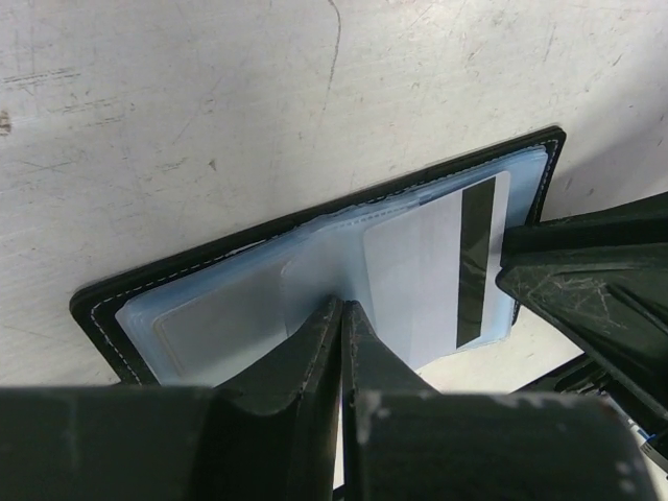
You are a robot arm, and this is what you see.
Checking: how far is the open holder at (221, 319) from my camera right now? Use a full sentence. The open holder at (221, 319) has a depth from the camera of 5.1 inches.
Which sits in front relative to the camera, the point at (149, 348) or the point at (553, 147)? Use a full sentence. Checking the point at (149, 348) against the point at (553, 147), the one with less depth is the point at (149, 348).
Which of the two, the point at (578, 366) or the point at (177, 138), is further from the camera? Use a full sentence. Between the point at (578, 366) and the point at (177, 138), the more distant from the lens is the point at (578, 366).
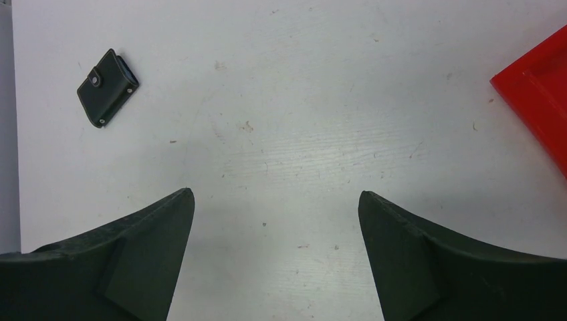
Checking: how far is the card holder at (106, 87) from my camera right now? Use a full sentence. The card holder at (106, 87) has a depth from the camera of 18.0 inches.
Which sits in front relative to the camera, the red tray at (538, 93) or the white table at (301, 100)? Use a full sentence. Checking the red tray at (538, 93) against the white table at (301, 100), the one with less depth is the red tray.
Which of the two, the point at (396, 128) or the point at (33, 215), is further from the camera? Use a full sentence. Between the point at (396, 128) and the point at (33, 215), the more distant from the lens is the point at (33, 215).
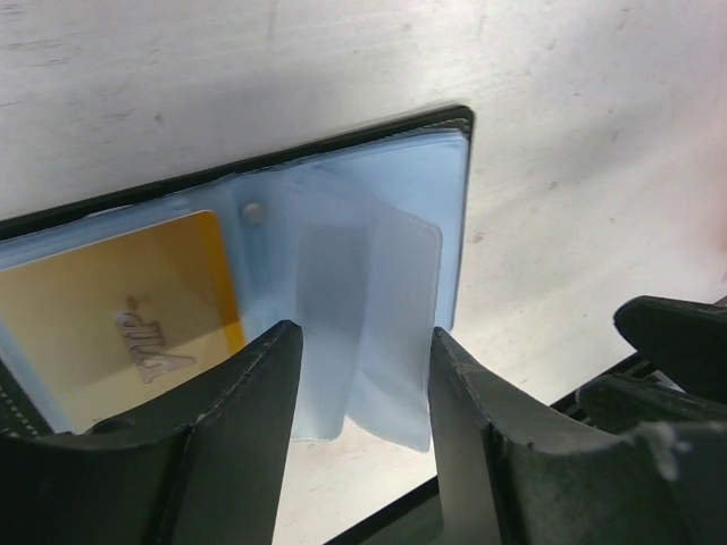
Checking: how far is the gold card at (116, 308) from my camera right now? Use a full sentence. The gold card at (116, 308) has a depth from the camera of 5.2 inches.
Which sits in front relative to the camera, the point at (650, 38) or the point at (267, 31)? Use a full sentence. Checking the point at (650, 38) against the point at (267, 31), the one with less depth is the point at (267, 31).
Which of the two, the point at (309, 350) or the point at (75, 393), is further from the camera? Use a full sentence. Between the point at (309, 350) and the point at (75, 393), the more distant from the lens is the point at (309, 350).
